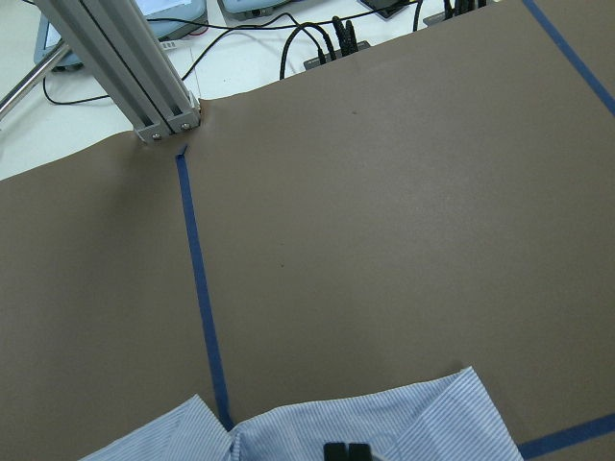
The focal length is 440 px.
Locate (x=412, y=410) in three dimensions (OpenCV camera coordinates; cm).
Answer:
(7.4, 12.9, 31.5)

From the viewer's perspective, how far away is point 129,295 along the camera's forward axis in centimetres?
40.3

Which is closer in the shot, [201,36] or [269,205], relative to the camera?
[269,205]

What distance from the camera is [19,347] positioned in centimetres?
40.0

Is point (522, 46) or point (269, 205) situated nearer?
point (269, 205)

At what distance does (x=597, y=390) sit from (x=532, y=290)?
0.255 feet

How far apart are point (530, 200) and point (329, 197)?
171 millimetres

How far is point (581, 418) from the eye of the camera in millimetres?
295

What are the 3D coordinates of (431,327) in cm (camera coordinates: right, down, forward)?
(9.4, 7.5, 34.1)

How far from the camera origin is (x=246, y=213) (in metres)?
0.42

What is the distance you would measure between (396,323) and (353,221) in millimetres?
97

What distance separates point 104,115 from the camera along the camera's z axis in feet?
2.21

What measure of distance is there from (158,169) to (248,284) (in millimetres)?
170

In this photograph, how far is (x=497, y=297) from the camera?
1.120 feet

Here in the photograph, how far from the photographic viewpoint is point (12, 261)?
446 mm

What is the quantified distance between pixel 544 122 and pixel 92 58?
401 mm

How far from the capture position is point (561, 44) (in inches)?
17.21

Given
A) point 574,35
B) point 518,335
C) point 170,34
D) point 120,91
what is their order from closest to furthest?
point 518,335, point 120,91, point 574,35, point 170,34

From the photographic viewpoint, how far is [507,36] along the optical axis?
0.45m

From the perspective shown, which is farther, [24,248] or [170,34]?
[170,34]

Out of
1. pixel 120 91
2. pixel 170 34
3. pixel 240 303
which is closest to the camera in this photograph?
pixel 240 303

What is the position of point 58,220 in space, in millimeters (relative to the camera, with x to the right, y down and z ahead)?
(-259, -9, 458)

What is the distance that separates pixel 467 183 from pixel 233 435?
28.0cm
